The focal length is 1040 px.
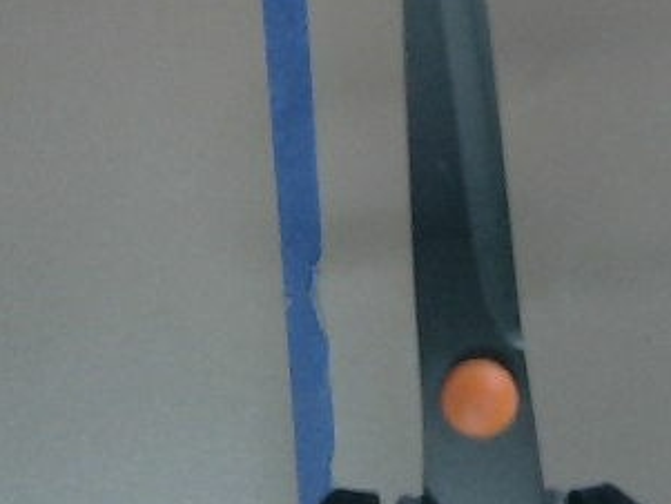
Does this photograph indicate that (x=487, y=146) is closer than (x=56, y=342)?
Yes

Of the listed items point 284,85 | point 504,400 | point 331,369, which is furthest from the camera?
point 331,369

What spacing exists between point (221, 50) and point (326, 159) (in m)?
0.03

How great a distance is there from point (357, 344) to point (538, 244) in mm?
50

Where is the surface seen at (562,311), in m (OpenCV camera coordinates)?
(0.056, 0.014, 0.254)

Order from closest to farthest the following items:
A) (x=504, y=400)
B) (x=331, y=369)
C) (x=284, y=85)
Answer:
1. (x=504, y=400)
2. (x=284, y=85)
3. (x=331, y=369)

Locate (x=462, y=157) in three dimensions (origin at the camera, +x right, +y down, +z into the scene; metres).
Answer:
(0.017, -0.013, 0.140)

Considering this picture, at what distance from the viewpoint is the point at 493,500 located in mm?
141

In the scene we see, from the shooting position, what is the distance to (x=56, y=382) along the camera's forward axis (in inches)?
9.93

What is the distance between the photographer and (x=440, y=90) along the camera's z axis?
143 mm

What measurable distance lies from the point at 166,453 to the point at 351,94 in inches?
3.87

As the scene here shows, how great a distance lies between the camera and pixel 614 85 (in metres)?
0.24

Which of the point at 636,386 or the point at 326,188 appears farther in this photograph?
the point at 636,386

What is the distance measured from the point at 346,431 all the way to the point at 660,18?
0.12 meters

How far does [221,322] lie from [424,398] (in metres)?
0.11

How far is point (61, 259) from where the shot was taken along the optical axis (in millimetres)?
243

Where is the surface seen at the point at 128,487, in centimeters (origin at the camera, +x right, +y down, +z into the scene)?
(-5.0, 5.7, 26.1)

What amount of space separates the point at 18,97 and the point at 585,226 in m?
0.13

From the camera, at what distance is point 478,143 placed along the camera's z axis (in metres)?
0.14

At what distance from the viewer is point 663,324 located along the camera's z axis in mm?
257

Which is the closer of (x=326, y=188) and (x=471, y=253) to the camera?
(x=471, y=253)

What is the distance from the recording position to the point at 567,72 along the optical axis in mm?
236

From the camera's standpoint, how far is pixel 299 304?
0.818 feet
